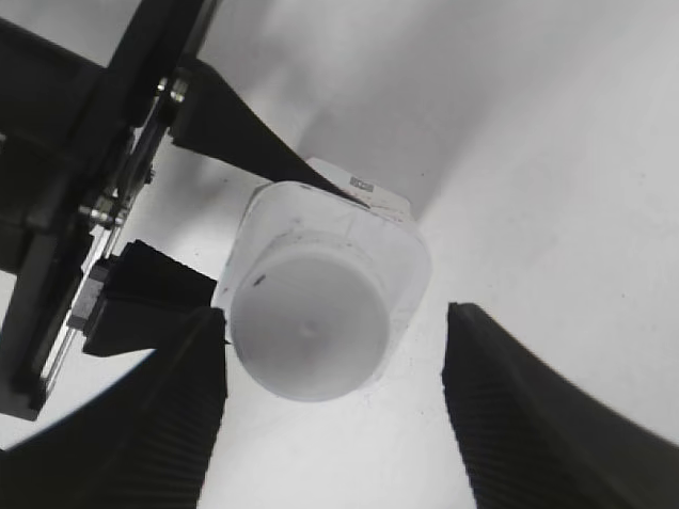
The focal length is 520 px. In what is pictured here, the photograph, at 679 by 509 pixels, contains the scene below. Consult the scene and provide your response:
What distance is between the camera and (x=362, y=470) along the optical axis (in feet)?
0.898

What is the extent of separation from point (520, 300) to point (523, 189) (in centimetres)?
5.2

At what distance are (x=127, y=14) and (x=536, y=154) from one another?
0.183 m

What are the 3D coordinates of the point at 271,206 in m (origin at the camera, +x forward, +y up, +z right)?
(0.146, 0.013, -0.019)

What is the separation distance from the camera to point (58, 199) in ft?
0.407

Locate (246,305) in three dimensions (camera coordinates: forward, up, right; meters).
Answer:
(0.123, -0.012, -0.022)

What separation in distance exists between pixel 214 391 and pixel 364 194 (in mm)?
124

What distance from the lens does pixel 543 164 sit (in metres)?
0.224

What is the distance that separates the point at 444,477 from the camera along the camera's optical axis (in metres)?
0.271

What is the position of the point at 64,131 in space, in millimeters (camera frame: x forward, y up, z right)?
(125, 29, -65)

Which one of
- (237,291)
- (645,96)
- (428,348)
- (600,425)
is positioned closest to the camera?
(600,425)

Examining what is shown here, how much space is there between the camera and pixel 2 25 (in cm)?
12.7

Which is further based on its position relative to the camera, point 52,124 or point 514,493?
point 52,124

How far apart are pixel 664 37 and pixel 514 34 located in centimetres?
5.9

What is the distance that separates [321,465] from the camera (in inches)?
10.81

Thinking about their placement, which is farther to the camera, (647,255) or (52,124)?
(647,255)

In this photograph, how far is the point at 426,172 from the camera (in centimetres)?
22.8

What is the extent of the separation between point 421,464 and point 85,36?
253mm

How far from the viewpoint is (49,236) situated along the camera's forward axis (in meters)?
0.135

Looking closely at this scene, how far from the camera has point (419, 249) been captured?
14.5 centimetres

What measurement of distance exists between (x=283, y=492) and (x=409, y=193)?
17.0 cm

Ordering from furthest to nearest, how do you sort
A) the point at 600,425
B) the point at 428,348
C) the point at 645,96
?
the point at 428,348
the point at 645,96
the point at 600,425

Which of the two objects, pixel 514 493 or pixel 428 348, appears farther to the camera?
pixel 428 348
